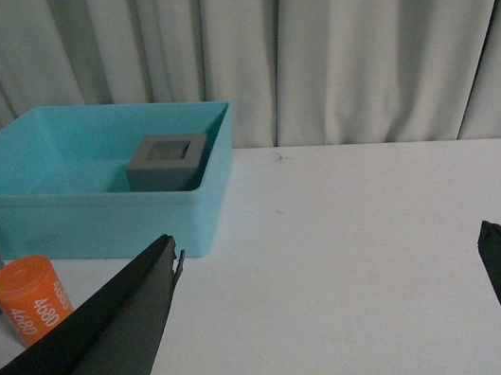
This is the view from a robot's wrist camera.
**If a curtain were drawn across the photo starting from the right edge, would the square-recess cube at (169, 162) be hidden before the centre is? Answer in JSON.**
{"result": "no"}

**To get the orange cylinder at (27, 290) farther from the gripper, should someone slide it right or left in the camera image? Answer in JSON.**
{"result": "left"}

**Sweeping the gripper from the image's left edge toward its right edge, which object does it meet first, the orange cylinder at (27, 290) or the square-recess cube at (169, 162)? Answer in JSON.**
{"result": "the orange cylinder"}

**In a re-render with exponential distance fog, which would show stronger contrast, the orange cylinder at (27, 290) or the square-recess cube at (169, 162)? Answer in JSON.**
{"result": "the orange cylinder"}

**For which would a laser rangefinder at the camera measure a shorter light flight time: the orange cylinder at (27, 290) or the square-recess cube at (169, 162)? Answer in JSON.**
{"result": "the orange cylinder"}

